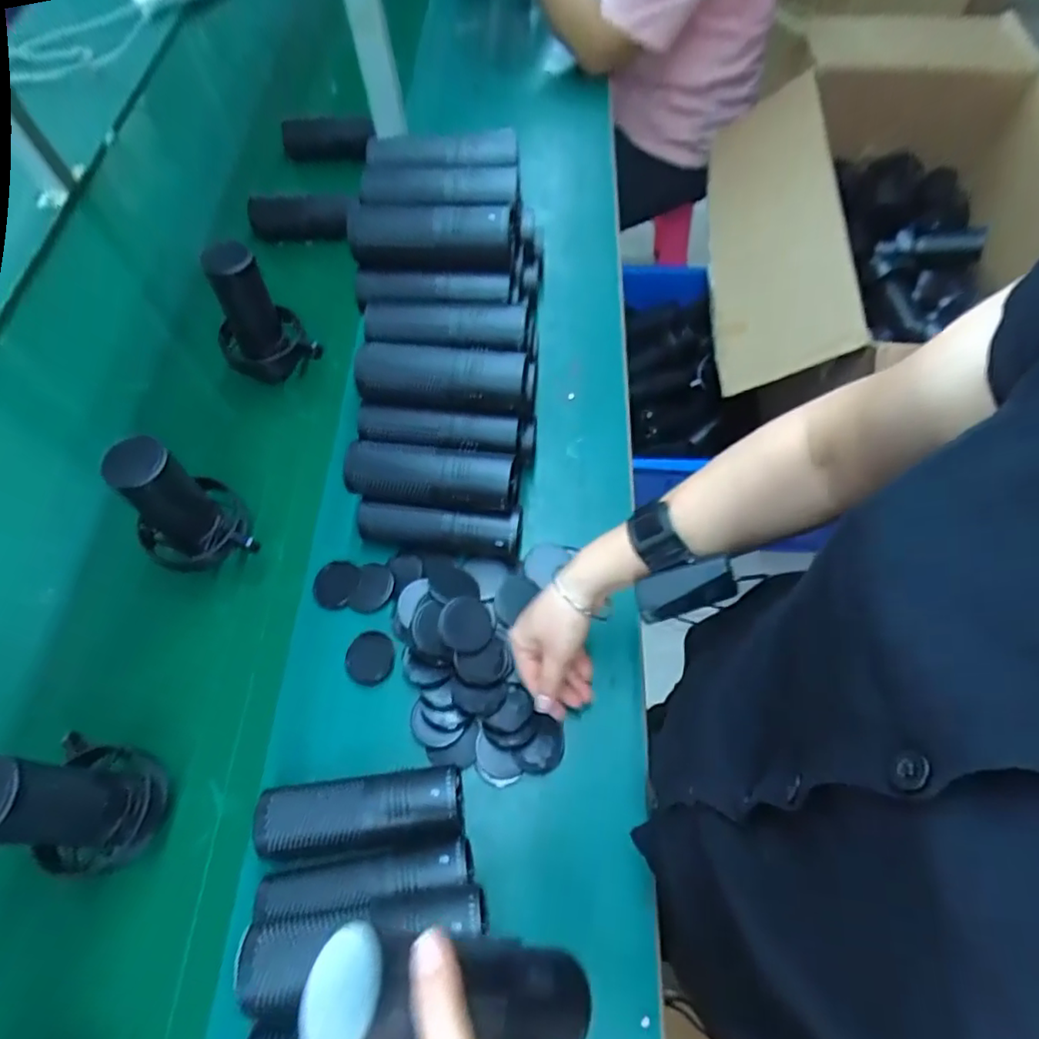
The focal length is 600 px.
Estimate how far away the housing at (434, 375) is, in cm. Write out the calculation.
Edge pixels: (353, 372), (535, 385)
True size ≈ 17.8 cm
Size in the image = sqrt((535 - 353)^2 + (385 - 372)^2) = 182 px
Depth = focal length * true size / size in the image = 600 * 17.8 / 182 = 58.7 cm
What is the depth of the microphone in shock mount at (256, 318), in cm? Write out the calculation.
Edge pixels: (201, 255), (290, 376)
True size ≈ 17.5 cm
Size in the image = sqrt((290 - 201)^2 + (376 - 255)^2) = 150 px
Depth = focal length * true size / size in the image = 600 * 17.5 / 150 = 70.0 cm
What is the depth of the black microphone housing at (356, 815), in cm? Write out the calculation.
Edge pixels: (252, 830), (462, 801)
True size ≈ 17.6 cm
Size in the image = sqrt((462 - 252)^2 + (830 - 801)^2) = 212 px
Depth = focal length * true size / size in the image = 600 * 17.6 / 212 = 49.8 cm
